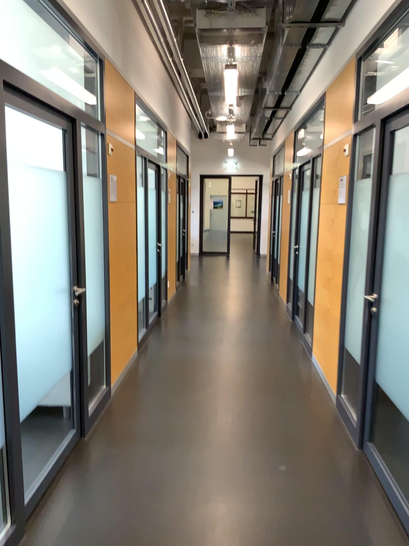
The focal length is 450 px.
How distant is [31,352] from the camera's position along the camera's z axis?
10.7 ft

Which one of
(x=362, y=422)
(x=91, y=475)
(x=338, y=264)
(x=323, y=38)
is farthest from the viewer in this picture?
(x=323, y=38)

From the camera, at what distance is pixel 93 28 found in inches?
124

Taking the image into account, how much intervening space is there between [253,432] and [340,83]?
2.75 m

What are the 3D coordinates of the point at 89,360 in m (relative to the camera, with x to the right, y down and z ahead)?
(-0.81, 0.66, 3.22)

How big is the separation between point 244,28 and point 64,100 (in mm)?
2302

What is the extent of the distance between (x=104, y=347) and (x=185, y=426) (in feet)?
3.02

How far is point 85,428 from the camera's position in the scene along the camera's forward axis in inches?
121

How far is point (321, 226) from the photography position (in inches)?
158

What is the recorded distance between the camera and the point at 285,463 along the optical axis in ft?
9.07

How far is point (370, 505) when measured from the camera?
7.84ft

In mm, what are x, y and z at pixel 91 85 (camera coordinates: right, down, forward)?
(-927, -1501, 3744)

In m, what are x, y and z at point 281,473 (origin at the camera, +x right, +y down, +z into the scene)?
(0.45, 1.21, 2.65)

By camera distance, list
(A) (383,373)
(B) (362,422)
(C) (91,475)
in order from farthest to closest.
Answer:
(B) (362,422) → (A) (383,373) → (C) (91,475)

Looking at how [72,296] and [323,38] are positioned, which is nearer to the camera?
[72,296]

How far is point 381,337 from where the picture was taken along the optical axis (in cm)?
279

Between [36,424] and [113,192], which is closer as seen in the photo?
[36,424]

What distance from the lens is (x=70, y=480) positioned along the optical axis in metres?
2.57

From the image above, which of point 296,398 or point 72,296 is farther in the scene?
point 296,398

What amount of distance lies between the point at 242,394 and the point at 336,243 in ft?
4.74

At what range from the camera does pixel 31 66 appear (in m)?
3.53

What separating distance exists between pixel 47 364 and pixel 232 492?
5.47 feet

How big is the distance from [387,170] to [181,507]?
2.17 m
